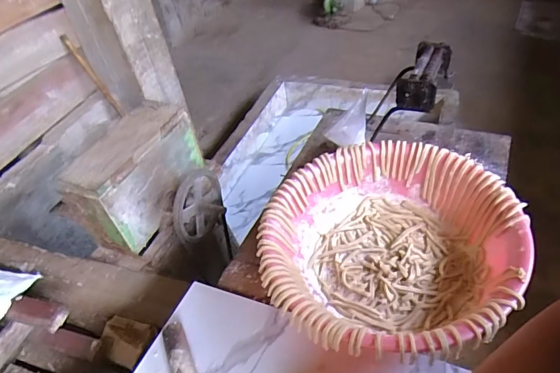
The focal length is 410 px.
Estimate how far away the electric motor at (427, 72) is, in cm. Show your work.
Edge pixels: (440, 42), (408, 109)
Actual size ≈ 14.4 cm
Apparent size = √((440 − 408)² + (109 − 42)²) = 74 px
Distance = focal length × actual size / apparent size = 410 × 14.4 / 74 = 79.8 cm
